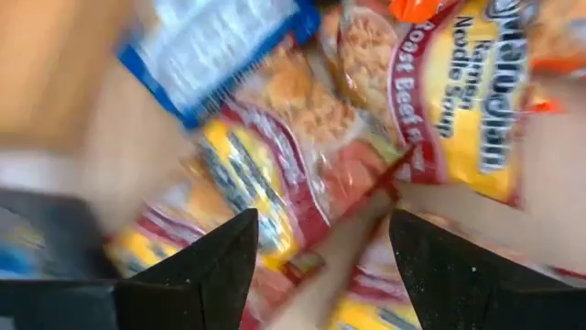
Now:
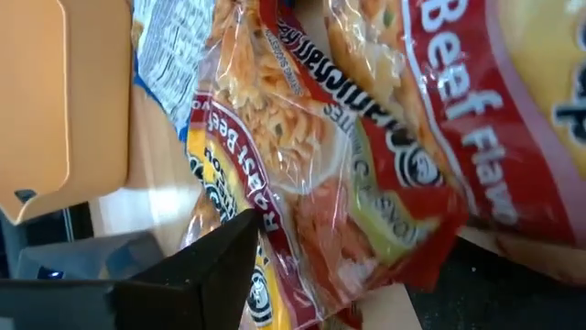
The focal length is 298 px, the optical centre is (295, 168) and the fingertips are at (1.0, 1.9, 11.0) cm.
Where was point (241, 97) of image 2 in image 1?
[283, 102]
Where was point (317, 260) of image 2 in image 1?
[334, 186]
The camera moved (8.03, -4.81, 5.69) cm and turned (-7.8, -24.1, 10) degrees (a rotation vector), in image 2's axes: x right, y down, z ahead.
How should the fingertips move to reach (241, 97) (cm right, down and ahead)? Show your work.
Match in image 1: (283, 102)
Lens distortion: small
With the camera's turn undone = (283, 102) rotated by (7.8, 24.1, -10) degrees = (399, 43)
Disparity in x = 399 − 241 = 158 px
Pixels from centre = 399 − 295 = 104 px
Depth = (focal length × move right − pixels from centre × move ahead) / disparity = (298 × 8.03 − 104 × 5.69) / 158 = (2392.94 − 591.76) / 158 = 1801.18 / 158 = 11.4 cm
Right of the camera = (x − centre x) × depth / focal length = (241 − 295) × 11.4 / 298 = -2.1 cm
Down from the camera = (y − centre y) × depth / focal length = (97 − 168) × 11.4 / 298 = -2.7 cm
From the fingertips = (right, down, depth) − fingertips = (-2.1, -2.7, 11.4) − (1.0, 1.9, 11.0) = (-3.1, -4.6, 0.4) cm
Between the fingers? no
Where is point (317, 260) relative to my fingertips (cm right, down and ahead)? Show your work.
Match in image 1: (334, 186)
Lens distortion: small
With the camera's turn undone = (334, 186) rotated by (7.8, 24.1, -10) degrees = (477, 124)
Disparity in x = 477 − 317 = 160 px
Pixels from centre = 477 − 295 = 182 px
Depth = (focal length × move right − pixels from centre × move ahead) / disparity = (298 × 8.03 − 182 × 5.69) / 160 = (2392.94 − 1035.58) / 160 = 1357.36 / 160 = 8.5 cm
Right of the camera = (x − centre x) × depth / focal length = (317 − 295) × 8.5 / 298 = 0.6 cm
Down from the camera = (y − centre y) × depth / focal length = (260 − 168) × 8.5 / 298 = 2.6 cm
From the fingertips = (right, down, depth) − fingertips = (0.6, 2.6, 8.5) − (1.0, 1.9, 11.0) = (-0.4, 0.7, -2.5) cm
Between the fingers? maybe
